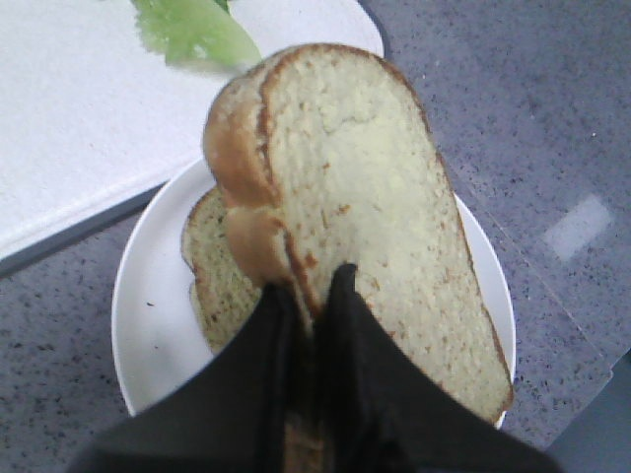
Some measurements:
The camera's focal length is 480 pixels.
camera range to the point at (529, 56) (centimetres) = 34
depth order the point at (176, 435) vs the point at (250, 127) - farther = point at (250, 127)
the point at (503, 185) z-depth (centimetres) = 29
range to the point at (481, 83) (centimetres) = 32
